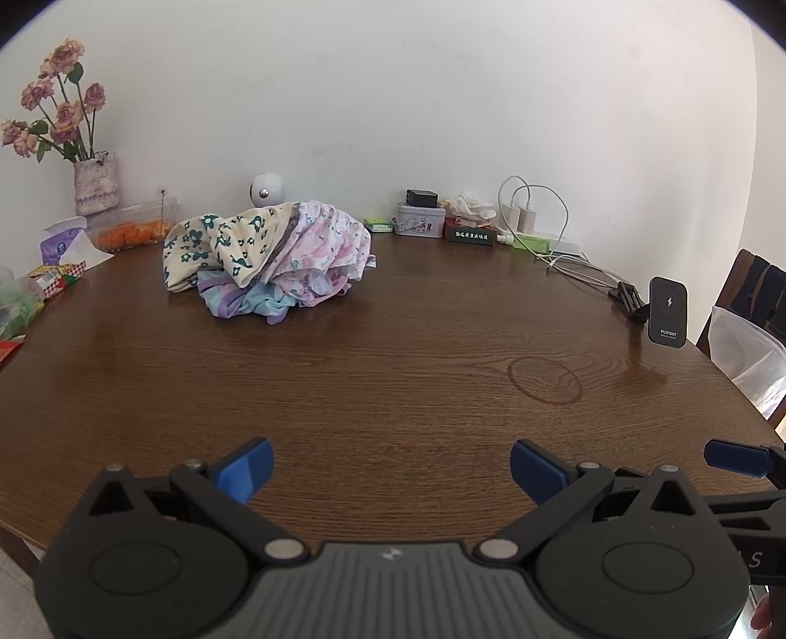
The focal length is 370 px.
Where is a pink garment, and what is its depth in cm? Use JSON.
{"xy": [325, 251], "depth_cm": 37.1}
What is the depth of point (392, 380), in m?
0.311
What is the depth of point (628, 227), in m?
0.816
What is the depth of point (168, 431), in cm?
23.4
